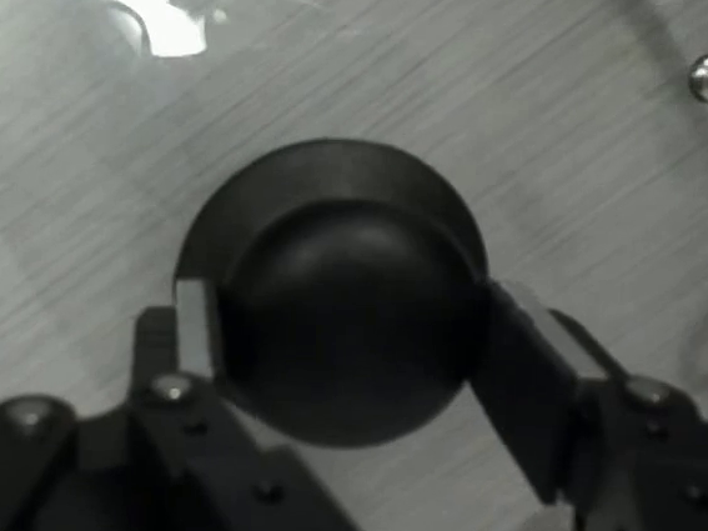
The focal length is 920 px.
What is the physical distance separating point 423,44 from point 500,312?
0.09 metres

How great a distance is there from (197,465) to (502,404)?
75 mm

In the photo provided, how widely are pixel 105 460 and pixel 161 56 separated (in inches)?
4.80

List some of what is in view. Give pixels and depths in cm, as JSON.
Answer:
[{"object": "black knob", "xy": [350, 386], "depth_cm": 15.8}]

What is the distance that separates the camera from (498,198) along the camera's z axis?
238 millimetres

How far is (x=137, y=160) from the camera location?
8.47 inches

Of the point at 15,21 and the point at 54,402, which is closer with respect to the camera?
the point at 54,402

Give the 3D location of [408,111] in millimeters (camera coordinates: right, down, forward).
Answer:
(13, -37, 228)

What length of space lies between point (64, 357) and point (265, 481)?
0.451 feet

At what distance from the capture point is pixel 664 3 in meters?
0.24

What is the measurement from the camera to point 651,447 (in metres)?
0.12

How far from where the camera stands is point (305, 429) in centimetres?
16.0

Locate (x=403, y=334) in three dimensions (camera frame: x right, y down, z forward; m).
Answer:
(0.008, 0.011, 0.156)

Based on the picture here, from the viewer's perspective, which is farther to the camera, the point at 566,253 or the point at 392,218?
the point at 566,253

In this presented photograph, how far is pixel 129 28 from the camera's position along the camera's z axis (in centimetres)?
20.7

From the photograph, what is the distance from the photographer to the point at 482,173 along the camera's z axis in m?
0.24

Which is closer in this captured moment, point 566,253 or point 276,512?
point 276,512

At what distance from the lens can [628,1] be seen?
0.766 ft
